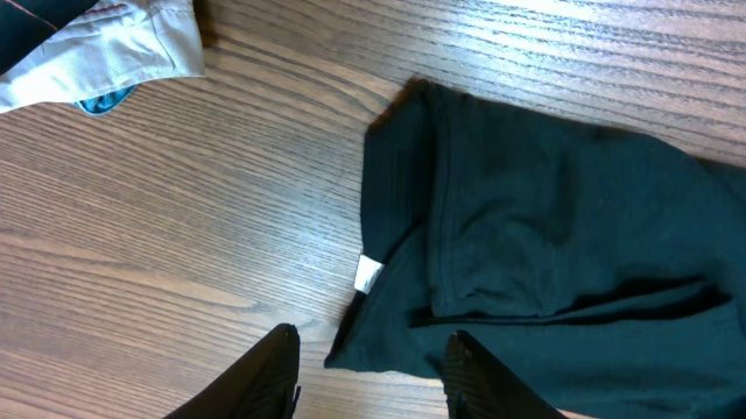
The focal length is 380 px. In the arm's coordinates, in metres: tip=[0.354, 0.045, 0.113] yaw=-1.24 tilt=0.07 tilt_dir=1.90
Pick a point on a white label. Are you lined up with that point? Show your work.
White label: pixel (368, 267)
Going straight down, the gripper lands at: (389, 178)
Error right in the image ≈ -0.011 m
Error up in the image ≈ -0.059 m
Image right, in the arm's axes = (cos(yaw), sin(yaw)) = (cos(-1.24), sin(-1.24)) = (0.325, -0.946)
Image up, in the arm's axes = (-sin(yaw), cos(yaw)) = (0.946, 0.325)
Move = error right × image right + error up × image up = -0.011 × (0.325, -0.946) + (-0.059) × (0.946, 0.325) = (-0.059, -0.009) m
New position = tip + move = (0.354, 0.045) + (-0.059, -0.009) = (0.295, 0.036) m
Length of the move = √((-0.059)² + (-0.009)²) = 0.060 m
Lined up (within 0.02 m)? 0.060 ≥ 0.02, so no
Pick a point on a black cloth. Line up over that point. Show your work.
Black cloth: pixel (555, 231)
Going straight down, the gripper lands at: (389, 178)
Error right in the image ≈ 0.088 m
Error up in the image ≈ -0.024 m
Image right, in the arm's axes = (cos(yaw), sin(yaw)) = (cos(-1.24), sin(-1.24)) = (0.325, -0.946)
Image up, in the arm's axes = (-sin(yaw), cos(yaw)) = (0.946, 0.325)
Move = error right × image right + error up × image up = 0.088 × (0.325, -0.946) + (-0.024) × (0.946, 0.325) = (0.006, -0.091) m
New position = tip + move = (0.354, 0.045) + (0.006, -0.091) = (0.360, -0.046) m
Length of the move = √(0.006² + (-0.091)²) = 0.091 m
Lined up before the move (within 0.02 m)? 0.091 ≥ 0.02, so no
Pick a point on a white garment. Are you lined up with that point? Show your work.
White garment: pixel (131, 44)
Going straight down, the gripper lands at: (389, 178)
Error right in the image ≈ -0.103 m
Error up in the image ≈ 0.065 m
Image right, in the arm's axes = (cos(yaw), sin(yaw)) = (cos(-1.24), sin(-1.24)) = (0.325, -0.946)
Image up, in the arm's axes = (-sin(yaw), cos(yaw)) = (0.946, 0.325)
Move = error right × image right + error up × image up = -0.103 × (0.325, -0.946) + 0.065 × (0.946, 0.325) = (0.028, 0.119) m
New position = tip + move = (0.354, 0.045) + (0.028, 0.119) = (0.382, 0.164) m
Length of the move = √(0.028² + 0.119²) = 0.122 m
Lined up (within 0.02 m)? 0.122 ≥ 0.02, so no
